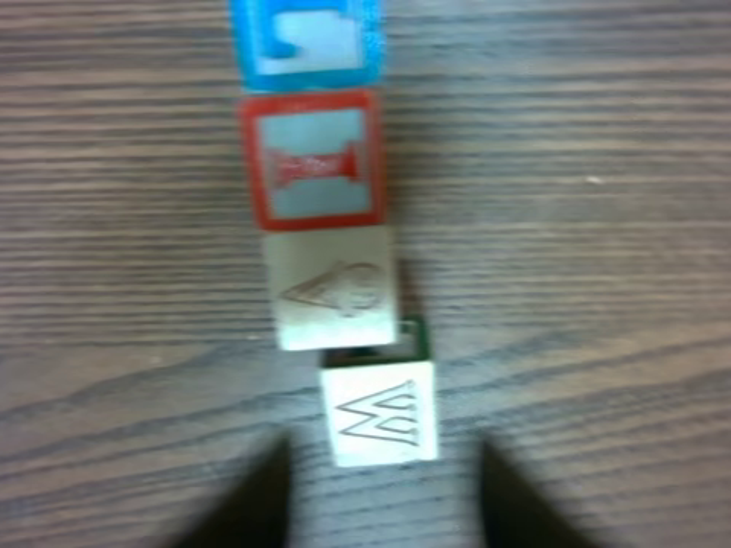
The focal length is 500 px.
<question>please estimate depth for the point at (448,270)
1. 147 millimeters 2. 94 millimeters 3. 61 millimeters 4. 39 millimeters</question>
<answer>1</answer>
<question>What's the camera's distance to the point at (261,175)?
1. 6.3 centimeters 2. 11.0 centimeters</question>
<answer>2</answer>
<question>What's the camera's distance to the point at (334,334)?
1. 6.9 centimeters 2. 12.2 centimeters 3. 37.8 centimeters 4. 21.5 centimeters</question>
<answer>2</answer>
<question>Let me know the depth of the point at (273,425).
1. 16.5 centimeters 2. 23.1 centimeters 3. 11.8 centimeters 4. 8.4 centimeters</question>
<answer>1</answer>
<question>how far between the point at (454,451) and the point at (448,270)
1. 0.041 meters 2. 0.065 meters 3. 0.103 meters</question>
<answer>2</answer>
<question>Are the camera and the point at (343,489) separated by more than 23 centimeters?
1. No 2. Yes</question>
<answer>1</answer>
